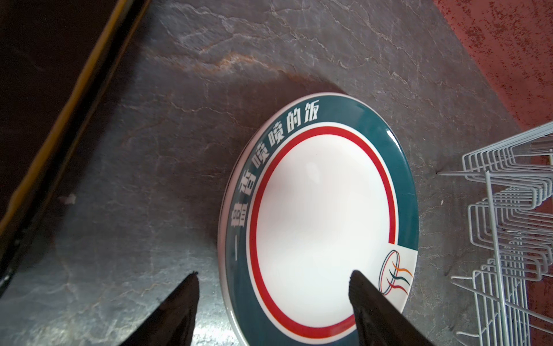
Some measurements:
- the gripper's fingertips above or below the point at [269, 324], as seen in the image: above
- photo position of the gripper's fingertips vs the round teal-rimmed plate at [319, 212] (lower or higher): lower
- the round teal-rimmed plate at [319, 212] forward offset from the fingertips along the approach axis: 0.075 metres
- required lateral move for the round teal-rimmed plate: right
